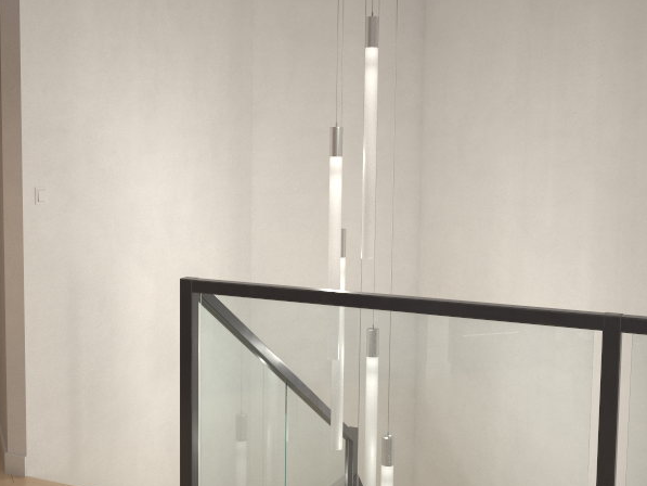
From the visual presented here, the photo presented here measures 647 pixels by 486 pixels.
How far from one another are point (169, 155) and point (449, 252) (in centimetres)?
207

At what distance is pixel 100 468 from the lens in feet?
15.8

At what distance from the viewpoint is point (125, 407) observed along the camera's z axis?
5004mm

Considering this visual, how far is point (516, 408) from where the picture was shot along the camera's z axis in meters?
3.23

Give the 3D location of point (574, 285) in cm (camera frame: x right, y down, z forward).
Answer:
(132, 22, 518)

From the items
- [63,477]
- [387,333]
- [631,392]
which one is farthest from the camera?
[63,477]

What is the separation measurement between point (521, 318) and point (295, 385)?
2.86ft

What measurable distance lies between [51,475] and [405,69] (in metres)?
3.59

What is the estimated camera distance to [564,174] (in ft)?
17.2

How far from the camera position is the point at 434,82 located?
647 centimetres

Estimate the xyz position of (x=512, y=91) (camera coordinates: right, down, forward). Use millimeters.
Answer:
(1086, -876, 5642)

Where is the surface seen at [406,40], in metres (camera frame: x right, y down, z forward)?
(0.56, -1.37, 6.54)

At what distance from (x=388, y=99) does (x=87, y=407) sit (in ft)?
9.92

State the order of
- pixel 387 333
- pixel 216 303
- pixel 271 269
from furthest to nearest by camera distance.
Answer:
pixel 271 269 > pixel 216 303 > pixel 387 333

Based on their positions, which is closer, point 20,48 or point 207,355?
point 207,355

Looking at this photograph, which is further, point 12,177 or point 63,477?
point 63,477

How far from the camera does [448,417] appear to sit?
3324mm

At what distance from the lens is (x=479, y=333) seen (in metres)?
3.25

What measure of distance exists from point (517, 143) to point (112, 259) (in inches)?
95.0

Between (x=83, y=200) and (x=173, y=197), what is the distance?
0.84 meters

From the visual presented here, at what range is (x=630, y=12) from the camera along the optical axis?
4.71m

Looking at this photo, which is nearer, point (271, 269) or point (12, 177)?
point (12, 177)

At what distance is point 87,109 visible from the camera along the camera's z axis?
4.54m
